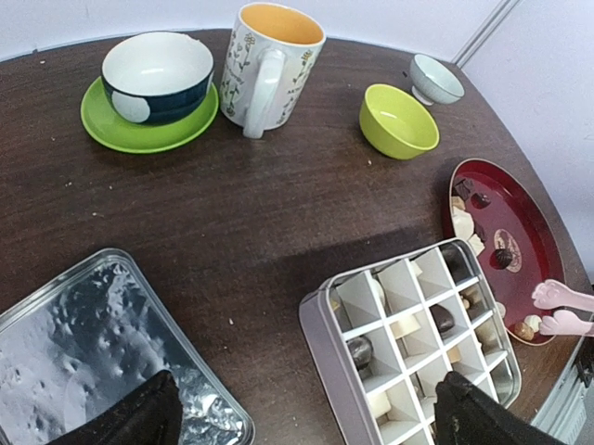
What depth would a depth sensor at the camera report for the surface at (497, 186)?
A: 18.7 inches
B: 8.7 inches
A

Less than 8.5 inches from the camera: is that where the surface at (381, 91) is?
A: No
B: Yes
A

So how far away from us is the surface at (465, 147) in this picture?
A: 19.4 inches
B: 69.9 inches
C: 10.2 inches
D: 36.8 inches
A

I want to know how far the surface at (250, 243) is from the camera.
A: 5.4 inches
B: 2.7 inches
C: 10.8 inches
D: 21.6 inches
C

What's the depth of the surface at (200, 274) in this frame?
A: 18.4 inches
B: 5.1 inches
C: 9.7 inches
C

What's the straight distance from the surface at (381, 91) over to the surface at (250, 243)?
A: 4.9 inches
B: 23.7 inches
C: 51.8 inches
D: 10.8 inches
D

